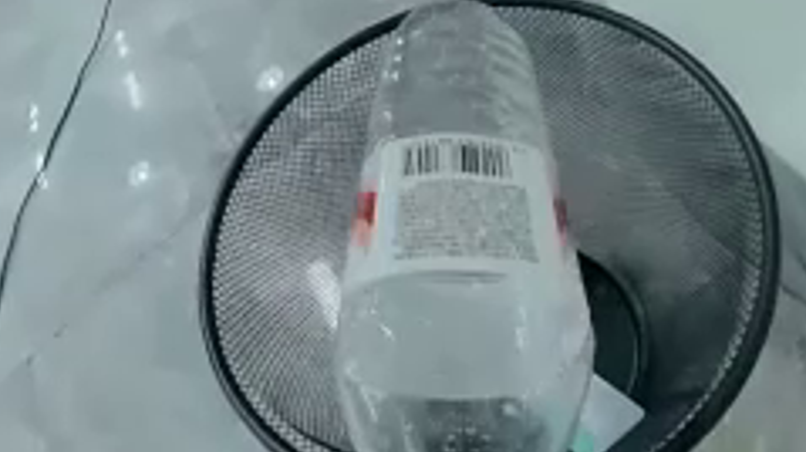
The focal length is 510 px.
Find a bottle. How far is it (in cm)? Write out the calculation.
Pixel: (467, 322)
Edge pixels: (338, 330), (588, 330)
Span in the image = 588 - 338 = 250 px
True span ≈ 5.9 cm
Depth = focal length × true span / span in the image = 510 × 5.9 / 250 = 12.0 cm
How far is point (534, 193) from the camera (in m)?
0.132
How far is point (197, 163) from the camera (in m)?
0.594
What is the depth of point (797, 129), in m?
0.294
